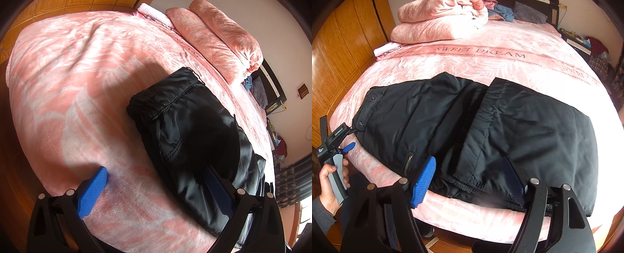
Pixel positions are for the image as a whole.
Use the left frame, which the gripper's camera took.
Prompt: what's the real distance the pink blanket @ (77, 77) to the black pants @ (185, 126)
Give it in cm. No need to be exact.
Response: 16 cm

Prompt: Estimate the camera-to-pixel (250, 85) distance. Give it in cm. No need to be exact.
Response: 109 cm

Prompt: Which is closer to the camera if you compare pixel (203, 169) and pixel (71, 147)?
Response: pixel (71, 147)

